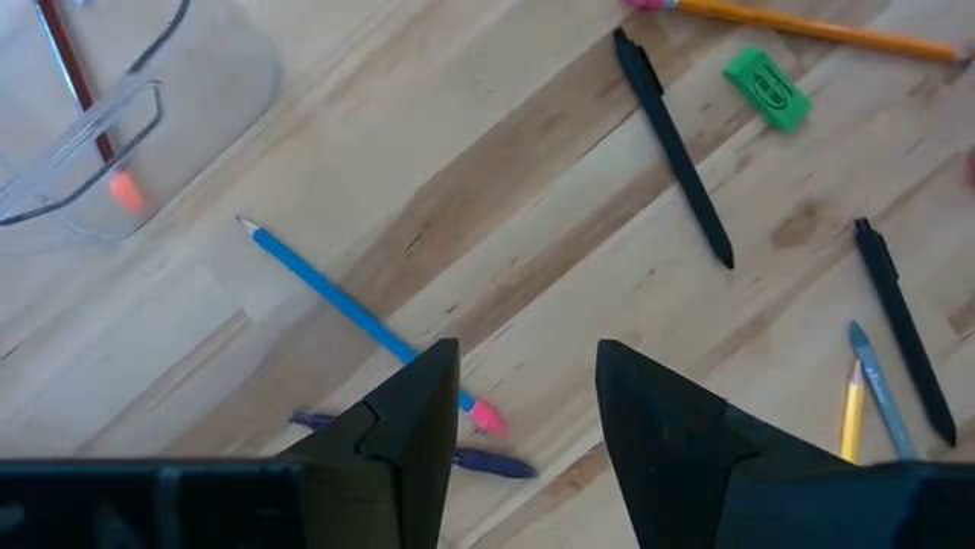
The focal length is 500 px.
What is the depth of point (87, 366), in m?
0.275
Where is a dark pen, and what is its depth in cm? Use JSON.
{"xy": [476, 459], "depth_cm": 28.1}
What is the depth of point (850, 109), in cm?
28.0
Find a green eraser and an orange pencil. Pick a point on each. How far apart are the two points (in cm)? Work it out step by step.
Green eraser: pixel (764, 83), depth: about 27.3 cm
Orange pencil: pixel (888, 43), depth: about 27.5 cm
Difference across the image: about 7.6 cm
Depth difference = 27.5 - 27.3 = 0.2 cm
Distance = sqrt(difference across the image^2 + depth difference^2) = sqrt(7.6^2 + 0.2^2) = 7.6 cm
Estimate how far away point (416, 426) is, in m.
0.067
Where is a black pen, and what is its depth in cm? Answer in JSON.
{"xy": [634, 61], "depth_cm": 26.9}
